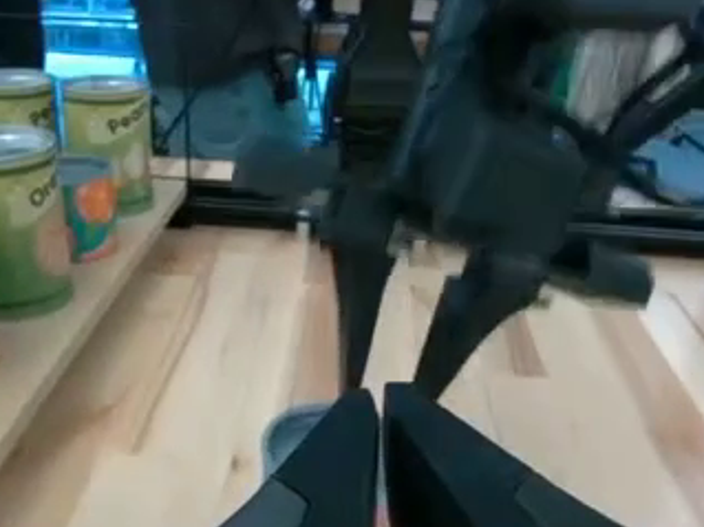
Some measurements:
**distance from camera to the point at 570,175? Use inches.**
10.0

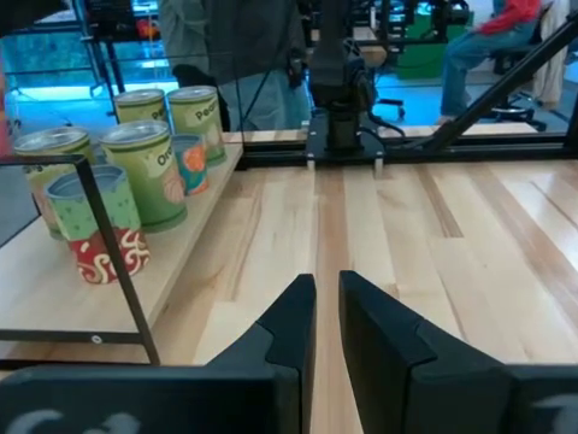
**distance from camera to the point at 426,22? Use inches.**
81.4

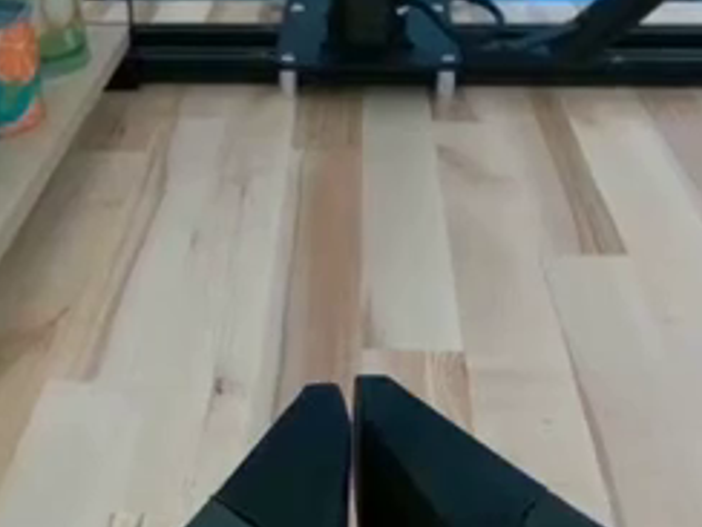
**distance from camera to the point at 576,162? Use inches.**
22.3

